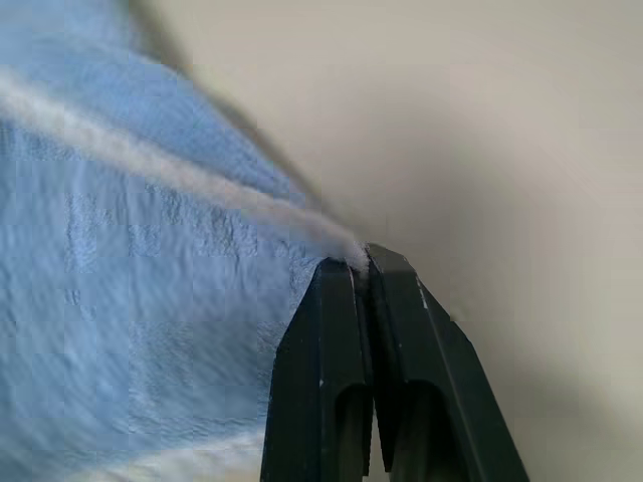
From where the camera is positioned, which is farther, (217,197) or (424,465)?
(217,197)

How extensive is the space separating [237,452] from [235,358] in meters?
0.021

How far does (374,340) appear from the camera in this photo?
0.227ft

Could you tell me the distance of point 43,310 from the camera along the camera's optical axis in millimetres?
97

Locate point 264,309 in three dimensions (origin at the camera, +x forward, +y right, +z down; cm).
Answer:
(9.3, -1.2, 1.6)

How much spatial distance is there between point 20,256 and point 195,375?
0.184ft

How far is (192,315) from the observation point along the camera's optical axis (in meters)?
0.094

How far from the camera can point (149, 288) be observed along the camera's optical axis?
9.6 cm

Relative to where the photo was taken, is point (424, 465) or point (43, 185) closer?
point (424, 465)

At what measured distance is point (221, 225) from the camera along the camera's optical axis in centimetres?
9.6

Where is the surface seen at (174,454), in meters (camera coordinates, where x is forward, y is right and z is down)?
(0.091, -0.033, 0.049)

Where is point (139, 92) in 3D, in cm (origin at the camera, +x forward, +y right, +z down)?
(10.6, -4.8, -4.0)

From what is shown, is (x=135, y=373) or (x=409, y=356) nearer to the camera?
(x=409, y=356)

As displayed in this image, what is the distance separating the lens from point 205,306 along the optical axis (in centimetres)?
9.4

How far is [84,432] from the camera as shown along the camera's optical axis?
0.301 feet

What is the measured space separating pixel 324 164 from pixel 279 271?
3.7cm

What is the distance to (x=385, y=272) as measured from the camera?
0.244 feet

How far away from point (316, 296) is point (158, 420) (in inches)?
2.04

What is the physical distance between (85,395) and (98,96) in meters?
0.076

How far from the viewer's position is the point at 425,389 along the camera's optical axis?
2.29 inches

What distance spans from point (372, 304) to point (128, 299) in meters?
0.061
